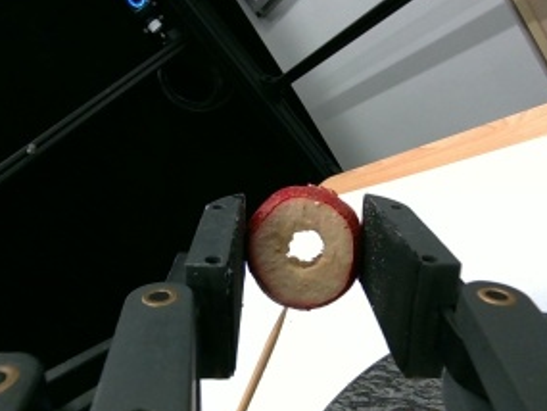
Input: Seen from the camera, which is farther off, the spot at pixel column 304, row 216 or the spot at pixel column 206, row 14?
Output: spot at pixel column 206, row 14
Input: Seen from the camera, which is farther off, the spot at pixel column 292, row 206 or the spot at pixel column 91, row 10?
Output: spot at pixel column 91, row 10
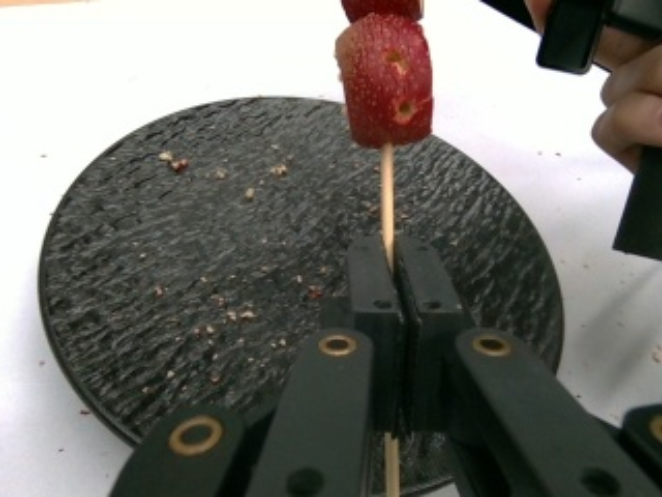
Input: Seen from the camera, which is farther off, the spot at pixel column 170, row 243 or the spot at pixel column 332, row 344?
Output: spot at pixel column 170, row 243
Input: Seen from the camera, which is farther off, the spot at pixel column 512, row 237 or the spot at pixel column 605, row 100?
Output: spot at pixel column 512, row 237
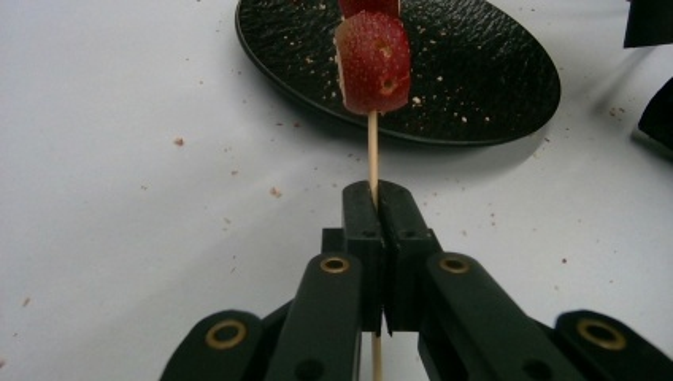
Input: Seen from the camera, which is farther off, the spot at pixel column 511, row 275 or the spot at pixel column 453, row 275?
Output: spot at pixel column 511, row 275
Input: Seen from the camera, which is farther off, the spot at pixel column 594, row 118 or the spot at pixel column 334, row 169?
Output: spot at pixel column 594, row 118
